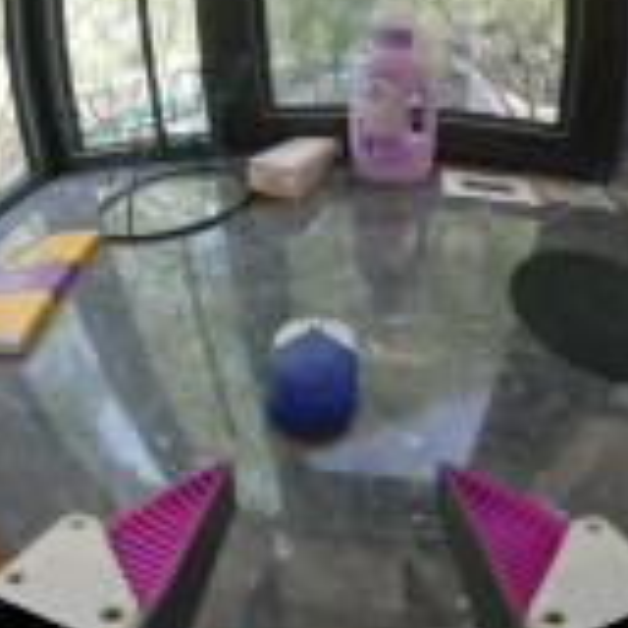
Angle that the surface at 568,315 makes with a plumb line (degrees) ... 89 deg
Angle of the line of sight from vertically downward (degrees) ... 52 deg
